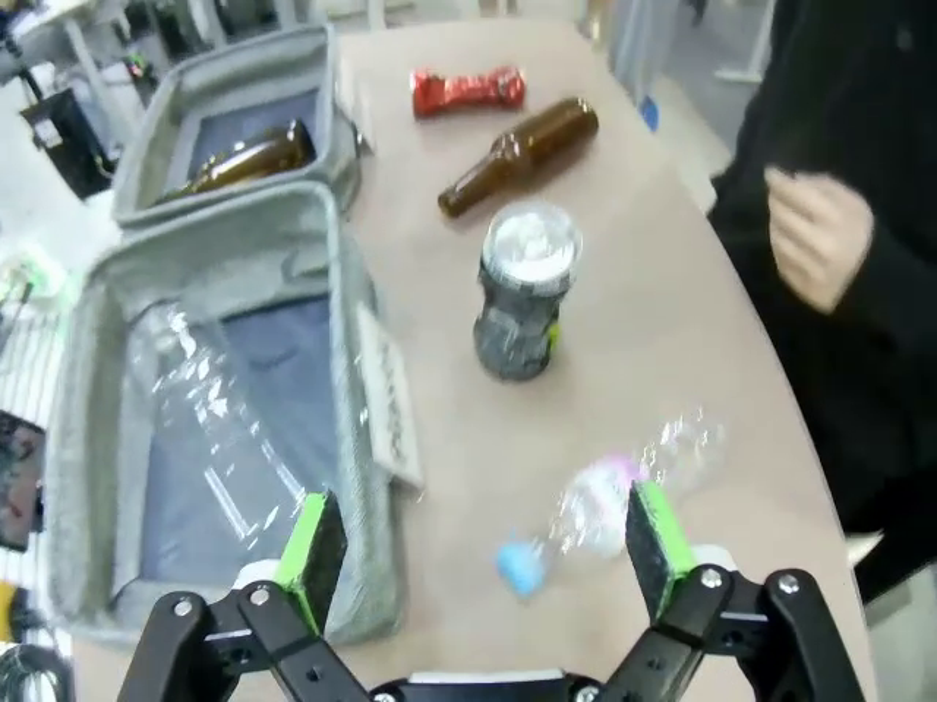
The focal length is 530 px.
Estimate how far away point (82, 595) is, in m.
0.253
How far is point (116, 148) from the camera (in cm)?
186.4
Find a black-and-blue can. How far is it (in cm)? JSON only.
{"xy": [526, 293], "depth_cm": 28.7}
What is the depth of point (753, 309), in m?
0.427
